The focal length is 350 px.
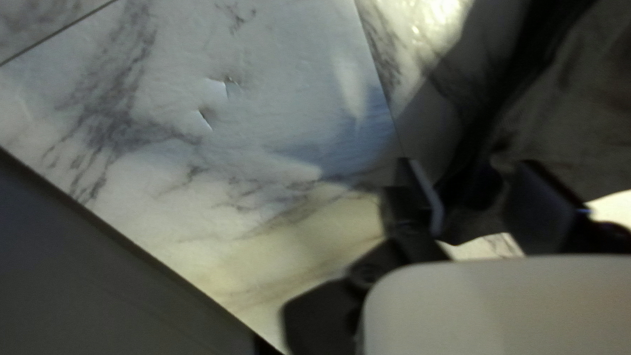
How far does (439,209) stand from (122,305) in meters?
0.187

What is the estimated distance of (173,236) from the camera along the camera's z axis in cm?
20.2

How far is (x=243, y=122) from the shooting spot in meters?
0.155

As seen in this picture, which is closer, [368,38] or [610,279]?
[610,279]

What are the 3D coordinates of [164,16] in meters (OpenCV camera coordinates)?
(-0.052, -0.058, 0.123)

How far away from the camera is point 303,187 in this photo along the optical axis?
0.610 ft

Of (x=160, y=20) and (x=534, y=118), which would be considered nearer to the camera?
(x=160, y=20)

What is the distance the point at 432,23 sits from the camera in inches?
5.28

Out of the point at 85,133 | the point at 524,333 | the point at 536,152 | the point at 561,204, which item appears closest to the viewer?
the point at 524,333

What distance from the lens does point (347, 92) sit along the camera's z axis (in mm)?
151

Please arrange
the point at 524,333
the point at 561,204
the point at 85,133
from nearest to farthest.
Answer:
the point at 524,333
the point at 561,204
the point at 85,133

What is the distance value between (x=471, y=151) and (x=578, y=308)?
0.098 metres

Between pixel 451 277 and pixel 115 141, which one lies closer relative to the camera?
pixel 451 277

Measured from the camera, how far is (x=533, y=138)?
16.7cm

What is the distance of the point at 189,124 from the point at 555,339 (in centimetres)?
14.2

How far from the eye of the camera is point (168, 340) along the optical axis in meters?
0.235

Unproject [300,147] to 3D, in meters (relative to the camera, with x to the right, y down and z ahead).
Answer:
(-0.008, -0.019, 0.168)

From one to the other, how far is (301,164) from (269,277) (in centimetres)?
9.9

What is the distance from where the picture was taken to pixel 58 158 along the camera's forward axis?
0.518 feet

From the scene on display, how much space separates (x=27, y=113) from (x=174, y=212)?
7.4cm

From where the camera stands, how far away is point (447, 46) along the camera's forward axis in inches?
5.55

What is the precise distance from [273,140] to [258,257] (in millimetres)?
89

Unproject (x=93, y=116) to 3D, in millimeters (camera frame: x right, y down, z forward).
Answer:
(-91, -29, 146)
